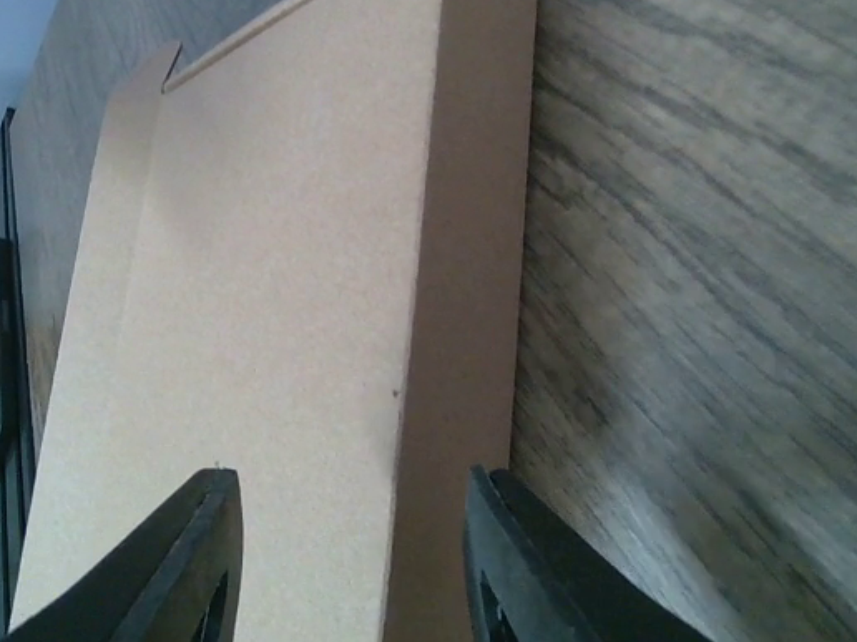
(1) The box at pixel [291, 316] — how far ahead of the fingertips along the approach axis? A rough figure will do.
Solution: 5 cm
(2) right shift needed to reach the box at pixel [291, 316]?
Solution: no
